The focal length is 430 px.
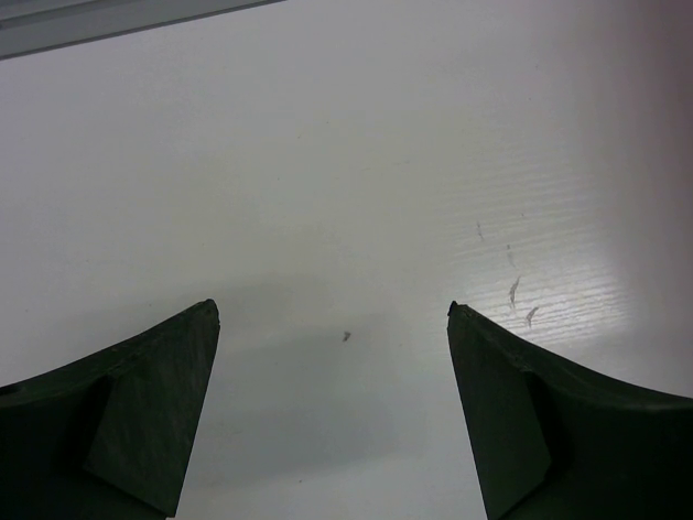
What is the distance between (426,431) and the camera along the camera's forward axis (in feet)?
0.779

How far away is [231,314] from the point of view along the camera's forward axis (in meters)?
0.258

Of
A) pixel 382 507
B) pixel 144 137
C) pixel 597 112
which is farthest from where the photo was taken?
pixel 144 137

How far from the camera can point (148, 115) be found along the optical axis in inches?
11.16

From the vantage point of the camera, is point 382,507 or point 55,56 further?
point 55,56

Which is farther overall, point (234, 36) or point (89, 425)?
point (234, 36)

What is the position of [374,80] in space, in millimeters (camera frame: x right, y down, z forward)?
(17, -113, 273)

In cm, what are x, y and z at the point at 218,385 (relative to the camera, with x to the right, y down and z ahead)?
(-7.5, 7.3, 25.2)

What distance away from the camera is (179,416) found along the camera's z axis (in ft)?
0.381

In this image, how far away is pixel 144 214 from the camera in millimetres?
273

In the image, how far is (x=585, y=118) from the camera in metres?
0.257

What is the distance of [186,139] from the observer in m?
0.278

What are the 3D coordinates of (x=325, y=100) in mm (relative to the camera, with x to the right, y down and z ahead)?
(-13, -101, 274)

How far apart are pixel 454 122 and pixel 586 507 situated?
23.4 centimetres

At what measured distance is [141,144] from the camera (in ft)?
0.920

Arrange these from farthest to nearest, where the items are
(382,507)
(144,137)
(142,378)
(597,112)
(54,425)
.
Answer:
1. (144,137)
2. (597,112)
3. (382,507)
4. (142,378)
5. (54,425)

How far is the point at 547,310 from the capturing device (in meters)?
0.242

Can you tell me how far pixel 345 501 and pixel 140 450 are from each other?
17.4cm

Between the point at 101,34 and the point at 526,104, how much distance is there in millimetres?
293

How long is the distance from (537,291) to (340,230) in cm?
11.9

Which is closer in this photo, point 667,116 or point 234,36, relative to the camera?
point 667,116

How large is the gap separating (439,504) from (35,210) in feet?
0.999

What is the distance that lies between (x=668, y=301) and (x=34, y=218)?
0.387 m
